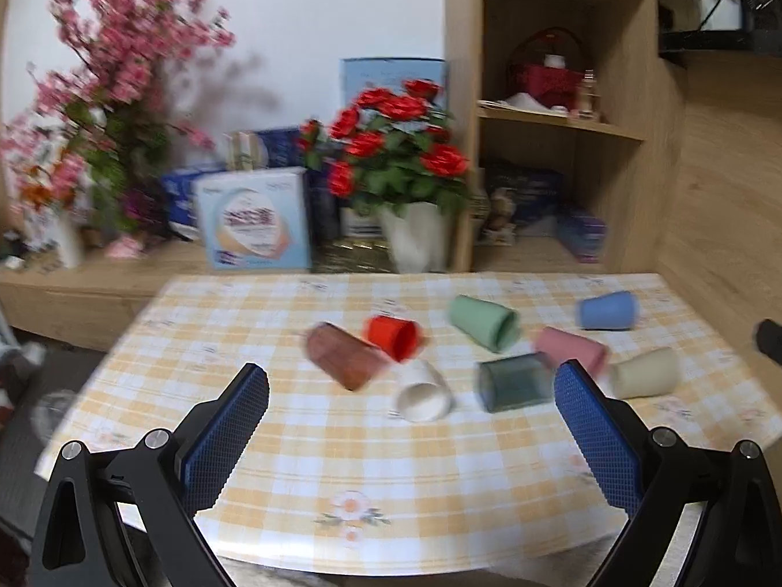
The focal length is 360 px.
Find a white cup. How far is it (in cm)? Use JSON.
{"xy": [423, 397], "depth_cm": 40.6}
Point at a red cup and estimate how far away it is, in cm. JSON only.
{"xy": [397, 337], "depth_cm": 52.6}
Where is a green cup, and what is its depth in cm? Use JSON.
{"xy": [490, 325], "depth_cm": 50.8}
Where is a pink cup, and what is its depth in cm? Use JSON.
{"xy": [560, 346], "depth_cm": 46.7}
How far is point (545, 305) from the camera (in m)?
0.661
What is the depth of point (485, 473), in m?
0.340
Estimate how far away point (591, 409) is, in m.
0.085
